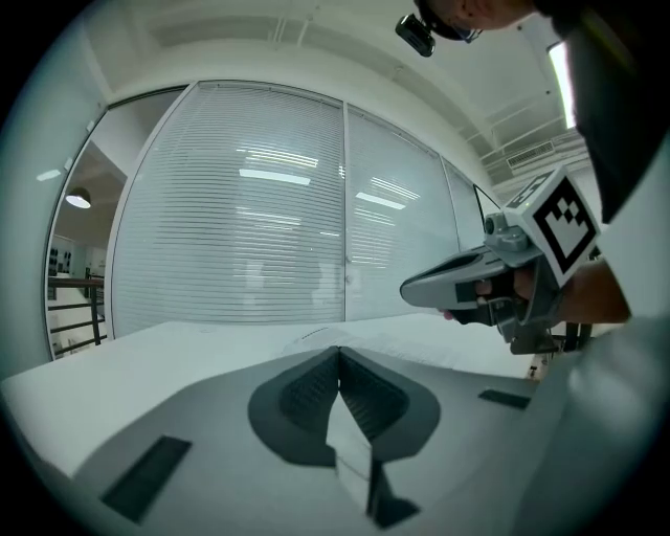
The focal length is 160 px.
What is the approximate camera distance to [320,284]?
0.664 m

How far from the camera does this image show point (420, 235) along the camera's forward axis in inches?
36.40

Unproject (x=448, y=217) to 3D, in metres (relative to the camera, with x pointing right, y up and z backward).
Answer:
(0.920, 0.409, -1.087)

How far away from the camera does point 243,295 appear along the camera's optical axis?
54.2 centimetres

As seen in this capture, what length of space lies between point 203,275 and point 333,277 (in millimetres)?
521

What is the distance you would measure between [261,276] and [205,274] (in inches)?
8.40

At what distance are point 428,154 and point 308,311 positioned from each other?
1596mm

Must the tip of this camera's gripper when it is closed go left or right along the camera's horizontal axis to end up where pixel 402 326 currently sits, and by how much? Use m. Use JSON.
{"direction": "right", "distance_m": 0.272}

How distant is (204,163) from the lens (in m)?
0.499

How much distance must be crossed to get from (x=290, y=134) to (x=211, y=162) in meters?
0.419

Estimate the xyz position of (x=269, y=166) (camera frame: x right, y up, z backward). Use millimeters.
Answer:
(-298, 460, -618)

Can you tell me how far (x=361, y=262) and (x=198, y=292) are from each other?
0.699 metres

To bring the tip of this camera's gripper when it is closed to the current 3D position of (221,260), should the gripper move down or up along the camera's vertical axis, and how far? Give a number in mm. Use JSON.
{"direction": "up", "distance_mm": 82}

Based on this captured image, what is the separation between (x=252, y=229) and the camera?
57.7cm

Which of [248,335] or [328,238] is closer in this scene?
[248,335]

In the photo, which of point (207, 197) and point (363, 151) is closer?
point (207, 197)

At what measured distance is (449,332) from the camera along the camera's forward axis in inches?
18.57

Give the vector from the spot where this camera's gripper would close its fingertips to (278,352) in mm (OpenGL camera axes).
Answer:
(-143, -151, -231)

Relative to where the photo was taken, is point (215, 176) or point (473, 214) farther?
point (473, 214)

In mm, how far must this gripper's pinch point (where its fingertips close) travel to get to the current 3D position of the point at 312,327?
515

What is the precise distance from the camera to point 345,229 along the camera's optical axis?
0.725 metres

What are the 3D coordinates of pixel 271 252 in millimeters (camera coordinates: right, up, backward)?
(-251, 59, -599)

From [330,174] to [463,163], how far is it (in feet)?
6.178

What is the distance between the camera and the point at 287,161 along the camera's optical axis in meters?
0.651

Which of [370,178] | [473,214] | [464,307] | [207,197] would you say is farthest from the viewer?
[473,214]

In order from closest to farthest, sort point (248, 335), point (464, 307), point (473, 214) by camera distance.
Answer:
point (464, 307) < point (248, 335) < point (473, 214)

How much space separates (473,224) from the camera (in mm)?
1288
